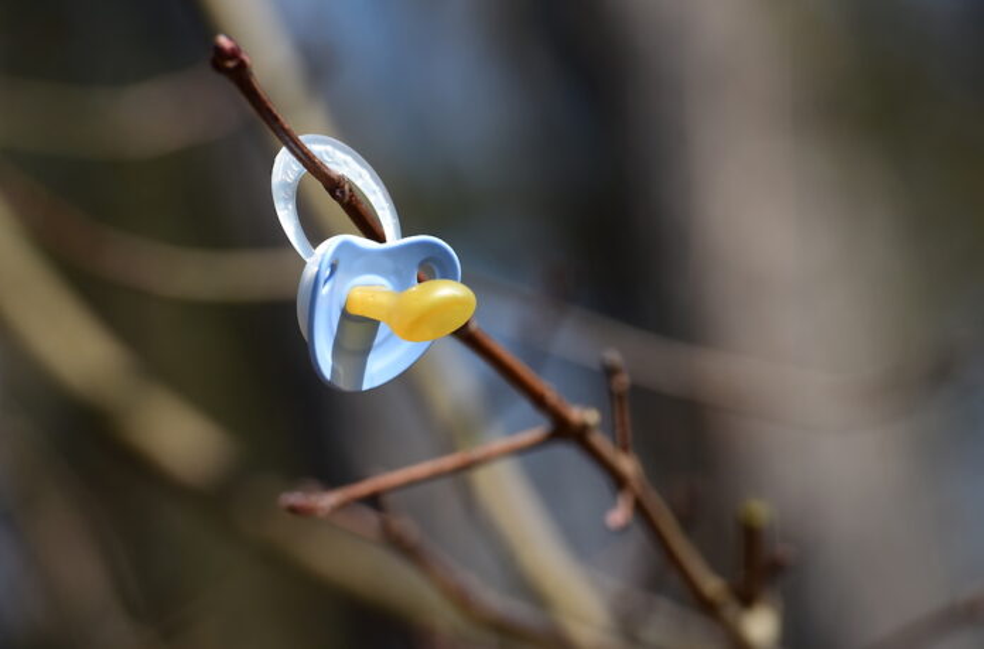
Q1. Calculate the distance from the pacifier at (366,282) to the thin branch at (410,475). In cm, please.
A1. 9 centimetres

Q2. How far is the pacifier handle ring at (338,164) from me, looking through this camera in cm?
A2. 35 centimetres

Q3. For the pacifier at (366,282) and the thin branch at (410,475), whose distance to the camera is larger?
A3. the thin branch

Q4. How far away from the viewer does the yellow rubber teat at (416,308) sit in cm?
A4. 32 centimetres

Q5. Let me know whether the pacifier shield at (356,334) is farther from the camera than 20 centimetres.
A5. yes

